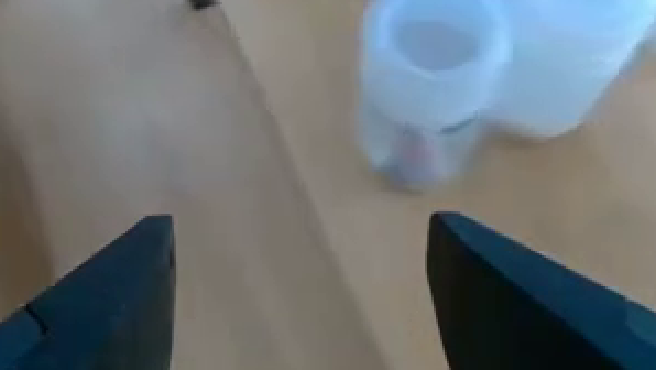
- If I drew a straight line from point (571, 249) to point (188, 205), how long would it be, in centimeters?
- Approximately 20.7 centimeters.
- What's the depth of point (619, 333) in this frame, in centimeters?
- 7.3 centimeters from the camera.
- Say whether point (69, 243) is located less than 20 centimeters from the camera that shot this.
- no
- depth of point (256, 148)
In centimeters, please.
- Around 36.7 centimeters.
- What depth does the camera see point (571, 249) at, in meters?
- Roughly 0.201 meters.
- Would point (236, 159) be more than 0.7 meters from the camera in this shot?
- no
